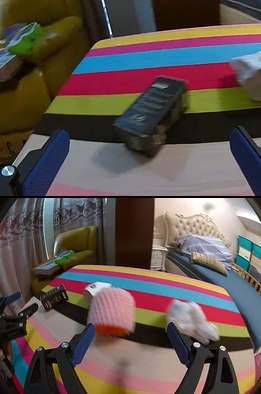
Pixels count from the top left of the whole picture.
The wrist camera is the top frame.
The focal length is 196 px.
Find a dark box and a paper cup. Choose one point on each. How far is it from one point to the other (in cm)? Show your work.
Dark box: at (150, 113), depth ≈ 18.6 cm
Paper cup: at (257, 76), depth ≈ 20.3 cm
Offset in the image plane ≈ 13.0 cm
Depth offset = 20.3 − 18.6 = 1.7 cm
Straight-line distance = √(offset in the image plane² + depth offset²) = √(13.0² + 1.7²) = 13.1 cm
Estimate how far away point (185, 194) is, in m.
0.15
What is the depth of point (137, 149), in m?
0.19
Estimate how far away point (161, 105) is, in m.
0.19
